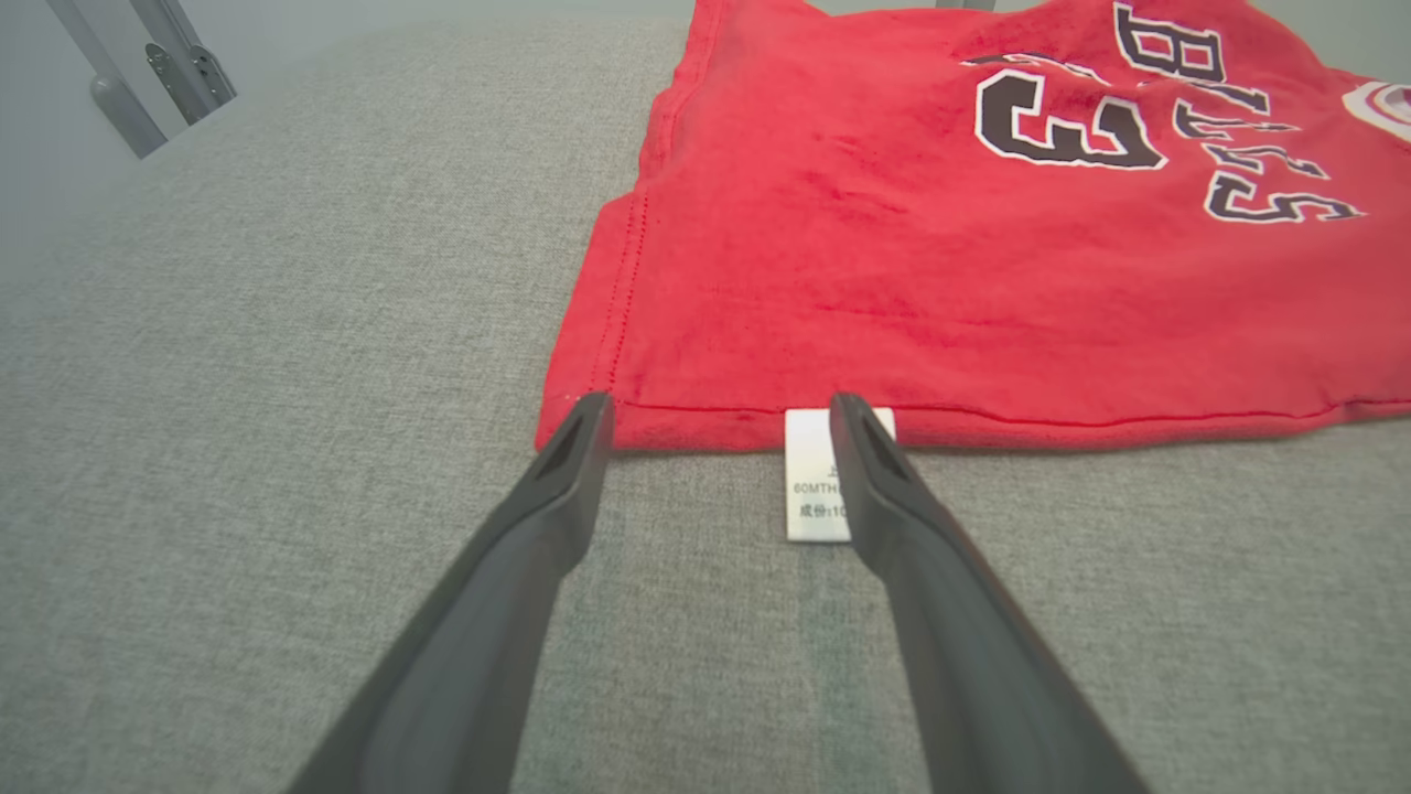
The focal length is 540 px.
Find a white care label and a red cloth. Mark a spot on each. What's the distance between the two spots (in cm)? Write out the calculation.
White care label: pixel (810, 470), depth ≈ 12.8 cm
Red cloth: pixel (1109, 277), depth ≈ 16.2 cm
Difference across the image ≈ 11.2 cm
Depth difference = 16.2 − 12.8 = 3.4 cm
Straight-line distance = √(difference across the image² + depth difference²) = √(11.2² + 3.4²) = 11.7 cm
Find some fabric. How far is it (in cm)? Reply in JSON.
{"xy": [271, 371], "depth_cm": 15.6}
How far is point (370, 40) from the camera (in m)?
0.34
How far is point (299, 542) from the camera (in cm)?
12.8
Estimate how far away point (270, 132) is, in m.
0.25
